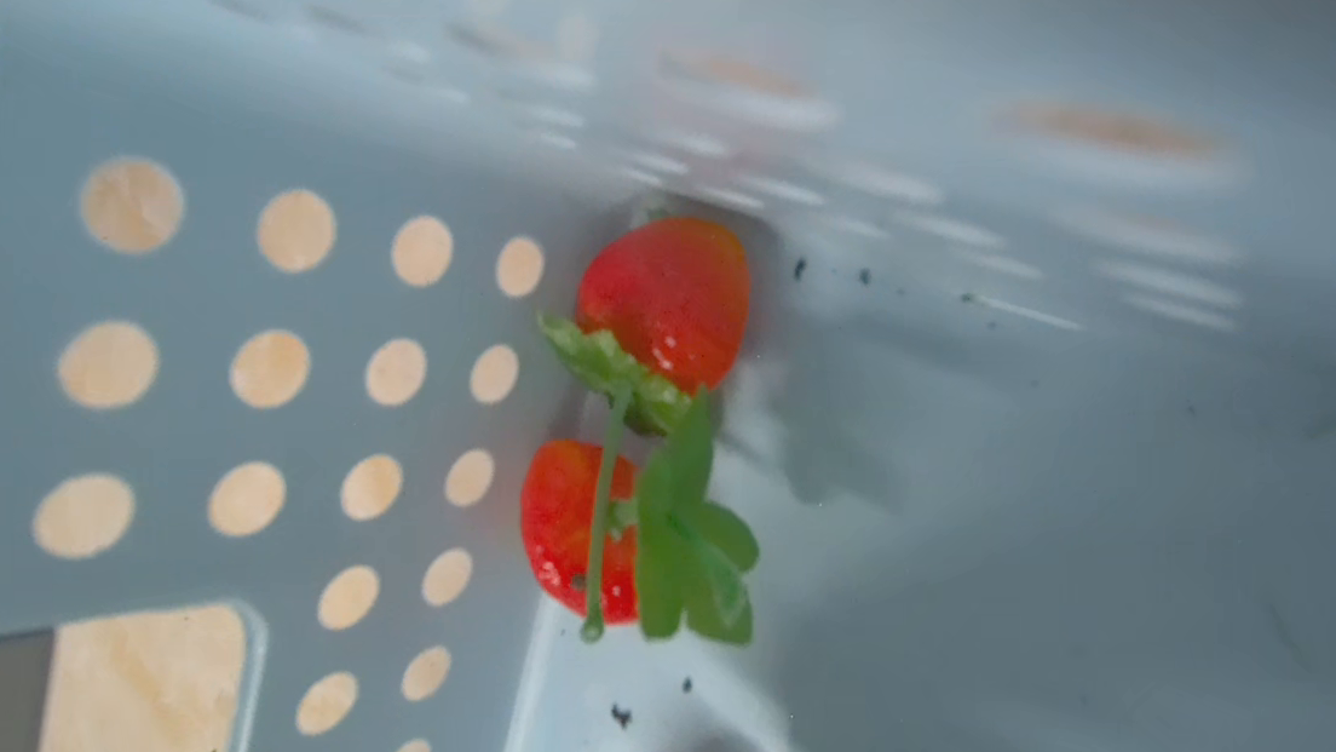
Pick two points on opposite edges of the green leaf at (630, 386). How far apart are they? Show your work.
Actual size ≈ 2.4 cm
Opposite edges: (543, 315), (677, 425)
Size in pixels = √((677 - 543)² + (425 - 315)²) = 173 px
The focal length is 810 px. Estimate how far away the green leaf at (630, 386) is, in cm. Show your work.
Distance from the camera = focal length × actual size / size in pixels = 810 × 2.4 / 173 = 11.2 cm
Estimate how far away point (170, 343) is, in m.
0.081
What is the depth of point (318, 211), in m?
0.090
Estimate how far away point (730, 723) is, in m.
0.113
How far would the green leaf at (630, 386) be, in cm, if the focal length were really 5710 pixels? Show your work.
Distance from the camera = focal length × actual size / size in pixels = 5710 × 2.4 / 173 = 79.2 cm
